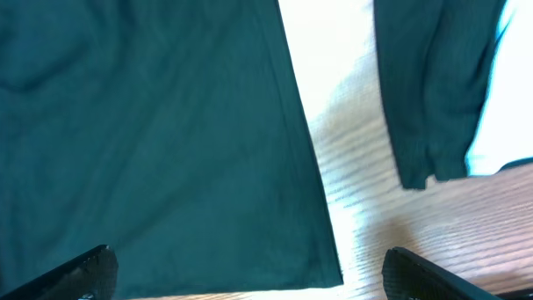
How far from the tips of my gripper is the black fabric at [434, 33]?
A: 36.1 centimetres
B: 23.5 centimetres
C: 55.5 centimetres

B

